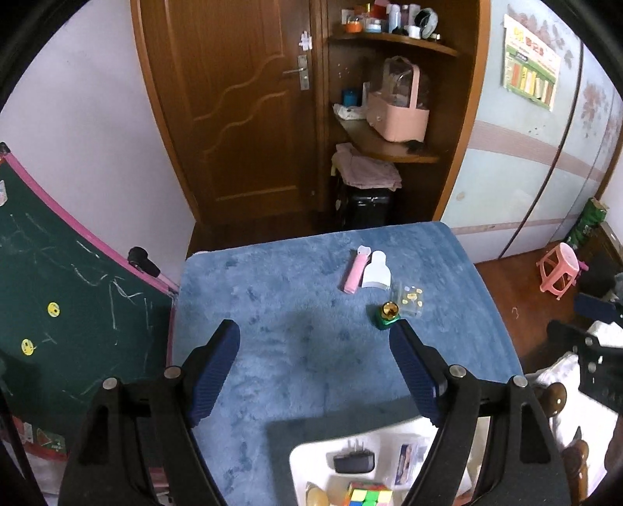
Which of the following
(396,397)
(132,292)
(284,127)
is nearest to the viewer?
(396,397)

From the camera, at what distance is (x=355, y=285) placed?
424 mm

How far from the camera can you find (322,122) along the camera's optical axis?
1063 mm

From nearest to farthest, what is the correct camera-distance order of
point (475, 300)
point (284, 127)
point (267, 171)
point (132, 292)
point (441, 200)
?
point (475, 300)
point (132, 292)
point (441, 200)
point (284, 127)
point (267, 171)

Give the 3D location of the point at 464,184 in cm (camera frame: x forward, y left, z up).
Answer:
(74.1, -57.6, 28.8)

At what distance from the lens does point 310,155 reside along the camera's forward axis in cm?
122.3

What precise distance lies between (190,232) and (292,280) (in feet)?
3.821

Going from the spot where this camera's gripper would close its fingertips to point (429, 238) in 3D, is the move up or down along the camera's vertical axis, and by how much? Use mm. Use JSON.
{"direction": "up", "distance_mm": 86}

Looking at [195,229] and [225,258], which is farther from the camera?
[195,229]

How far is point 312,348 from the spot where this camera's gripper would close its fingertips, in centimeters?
26.6

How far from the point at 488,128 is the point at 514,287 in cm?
108.8

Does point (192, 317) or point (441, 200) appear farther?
point (441, 200)

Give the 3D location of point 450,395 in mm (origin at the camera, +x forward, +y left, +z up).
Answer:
(62, -47, -46)

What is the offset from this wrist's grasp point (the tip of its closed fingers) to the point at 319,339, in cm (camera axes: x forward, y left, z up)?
(25.1, -1.2, -9.6)

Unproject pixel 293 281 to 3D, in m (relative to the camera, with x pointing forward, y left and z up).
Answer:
(0.454, 0.035, -0.039)

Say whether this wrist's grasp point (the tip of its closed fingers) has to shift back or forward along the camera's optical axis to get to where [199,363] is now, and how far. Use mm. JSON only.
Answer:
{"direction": "back", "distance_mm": 53}

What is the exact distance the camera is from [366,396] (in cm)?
31.9

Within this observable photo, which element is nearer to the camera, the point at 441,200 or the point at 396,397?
the point at 396,397

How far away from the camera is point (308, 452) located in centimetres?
26.6

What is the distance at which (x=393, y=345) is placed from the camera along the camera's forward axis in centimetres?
10.7

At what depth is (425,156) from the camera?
2.307 feet

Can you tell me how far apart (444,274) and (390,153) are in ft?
1.512

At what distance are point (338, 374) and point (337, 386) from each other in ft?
0.066

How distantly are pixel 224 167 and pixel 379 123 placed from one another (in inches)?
33.98

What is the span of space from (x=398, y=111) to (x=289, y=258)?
0.616 meters

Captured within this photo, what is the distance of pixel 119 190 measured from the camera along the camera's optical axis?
666mm

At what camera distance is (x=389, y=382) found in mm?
330
